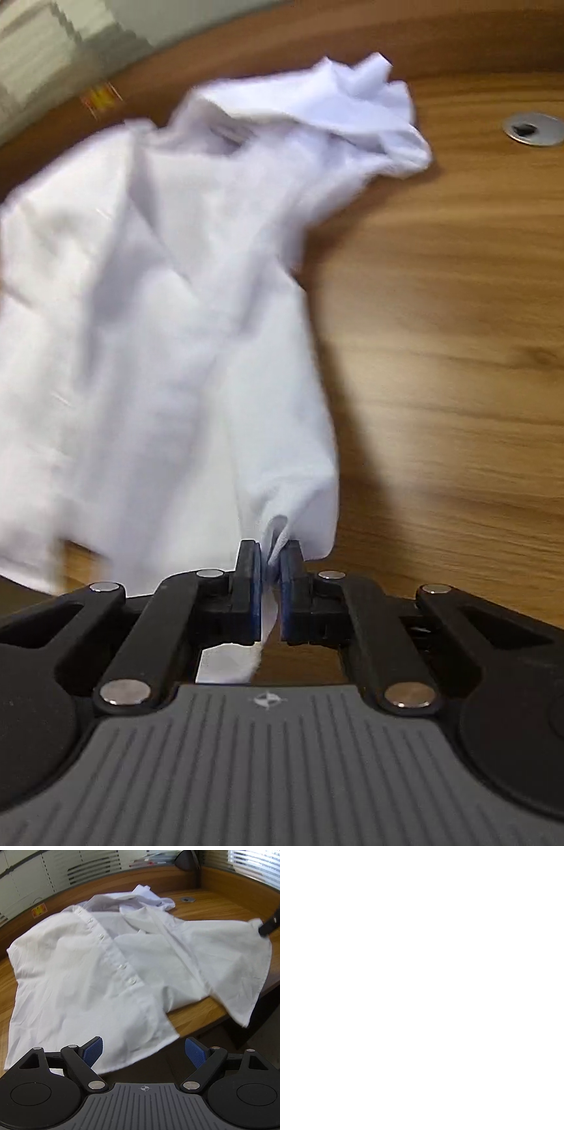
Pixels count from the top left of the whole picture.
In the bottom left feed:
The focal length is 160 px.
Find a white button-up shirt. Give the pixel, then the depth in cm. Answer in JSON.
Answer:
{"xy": [95, 970], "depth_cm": 26.5}

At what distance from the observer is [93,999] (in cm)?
24.6

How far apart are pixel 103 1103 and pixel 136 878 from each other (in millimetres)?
682

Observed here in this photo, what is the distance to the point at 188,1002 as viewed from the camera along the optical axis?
0.220 metres

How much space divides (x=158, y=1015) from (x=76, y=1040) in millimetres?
123

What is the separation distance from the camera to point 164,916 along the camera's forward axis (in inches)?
12.87

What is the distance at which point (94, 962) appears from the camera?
0.271 meters

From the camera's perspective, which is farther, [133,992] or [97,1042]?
[133,992]

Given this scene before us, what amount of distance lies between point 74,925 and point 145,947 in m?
0.193

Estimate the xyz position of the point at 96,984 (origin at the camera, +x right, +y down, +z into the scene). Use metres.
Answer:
(-0.070, -0.009, 0.256)

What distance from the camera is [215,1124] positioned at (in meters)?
0.033

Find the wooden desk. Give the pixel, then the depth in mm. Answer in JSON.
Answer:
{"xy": [228, 912], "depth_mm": 417}

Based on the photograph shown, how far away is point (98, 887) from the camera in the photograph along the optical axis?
51.1 centimetres

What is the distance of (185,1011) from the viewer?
21.7cm

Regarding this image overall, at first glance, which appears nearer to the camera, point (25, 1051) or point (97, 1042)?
point (97, 1042)

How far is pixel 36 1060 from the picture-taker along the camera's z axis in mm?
74

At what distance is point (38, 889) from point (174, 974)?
0.589m

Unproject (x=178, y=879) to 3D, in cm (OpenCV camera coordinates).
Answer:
(16.1, -48.6, 57.3)

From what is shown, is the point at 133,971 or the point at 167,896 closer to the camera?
the point at 133,971
